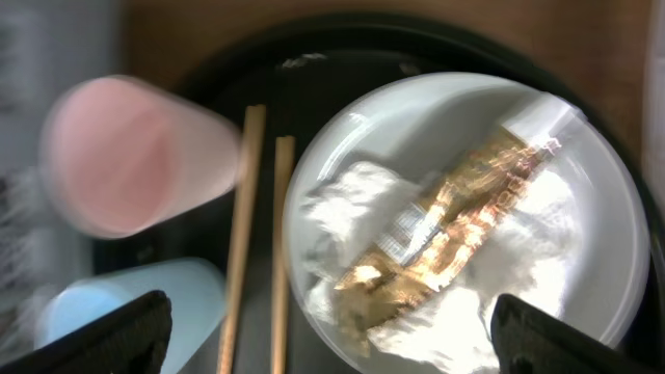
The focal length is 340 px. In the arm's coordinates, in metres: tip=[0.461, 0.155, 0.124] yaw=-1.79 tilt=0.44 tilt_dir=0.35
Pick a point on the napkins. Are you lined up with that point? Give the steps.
Napkins: at (343, 224)
Going straight down, the gripper lands at: (378, 231)
Gap right in the picture: about -0.023 m
Gap up in the picture: about 0.002 m
Picture right, in the arm's axes = (cos(yaw), sin(yaw)) = (cos(-1.79), sin(-1.79)) = (-0.217, -0.976)
Picture up, in the arm's axes = (-sin(yaw), cos(yaw)) = (0.976, -0.217)
Move = gap right * picture right + gap up * picture up = -0.023 * (-0.217, -0.976) + 0.002 * (0.976, -0.217) = (0.007, 0.022) m
Target = tip + move = (0.461, 0.155) + (0.007, 0.022) = (0.468, 0.177) m
Length of the move = sqrt(0.007^2 + 0.022^2) = 0.023 m
Lined up (within 0.02 m)? 0.023 >= 0.02, so no
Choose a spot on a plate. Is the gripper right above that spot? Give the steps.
Plate: at (436, 114)
Going straight down, the gripper lands at: (378, 231)
Gap right in the picture: about 0.033 m
Gap up in the picture: about 0.071 m
Picture right, in the arm's axes = (cos(yaw), sin(yaw)) = (cos(-1.79), sin(-1.79)) = (-0.217, -0.976)
Picture up, in the arm's axes = (-sin(yaw), cos(yaw)) = (0.976, -0.217)
Move = gap right * picture right + gap up * picture up = 0.033 * (-0.217, -0.976) + 0.071 * (0.976, -0.217) = (0.062, -0.048) m
Target = tip + move = (0.461, 0.155) + (0.062, -0.048) = (0.523, 0.107) m
Length of the move = sqrt(0.062^2 + (-0.048)^2) = 0.078 m
Lined up (within 0.02 m)? 0.078 >= 0.02, so no
